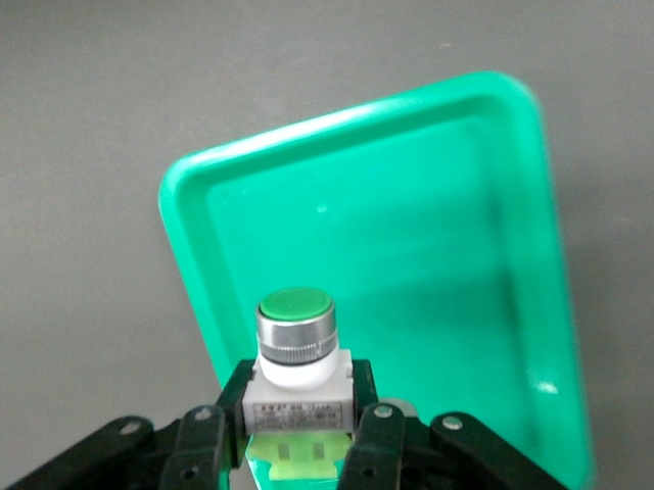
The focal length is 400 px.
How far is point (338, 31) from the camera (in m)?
0.270
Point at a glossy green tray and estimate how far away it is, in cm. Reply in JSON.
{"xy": [405, 204], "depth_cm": 29.0}
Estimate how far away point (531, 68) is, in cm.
26.2
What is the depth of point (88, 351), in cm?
35.0
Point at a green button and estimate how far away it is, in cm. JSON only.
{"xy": [296, 303], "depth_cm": 13.5}
